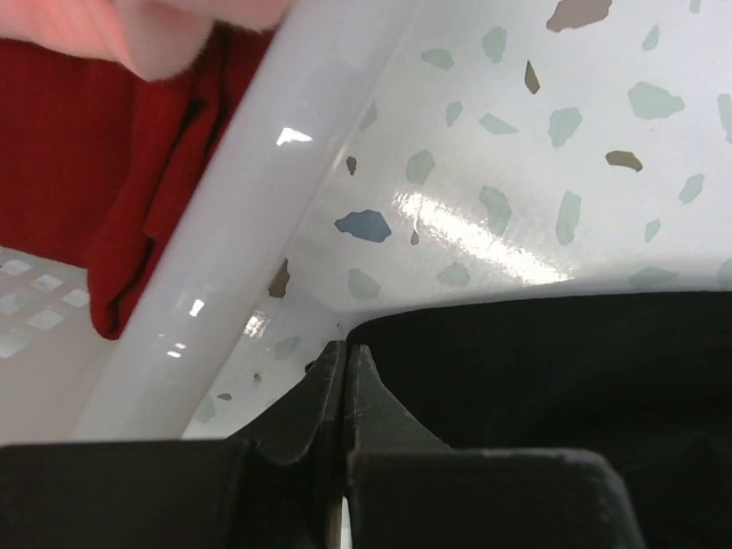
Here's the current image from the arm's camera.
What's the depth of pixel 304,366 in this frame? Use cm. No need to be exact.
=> 17 centimeters
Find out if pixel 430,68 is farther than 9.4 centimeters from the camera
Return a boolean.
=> True
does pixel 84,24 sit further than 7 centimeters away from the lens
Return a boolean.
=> True
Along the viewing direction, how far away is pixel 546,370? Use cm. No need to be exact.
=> 17 centimeters
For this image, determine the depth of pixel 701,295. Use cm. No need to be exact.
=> 17 centimeters
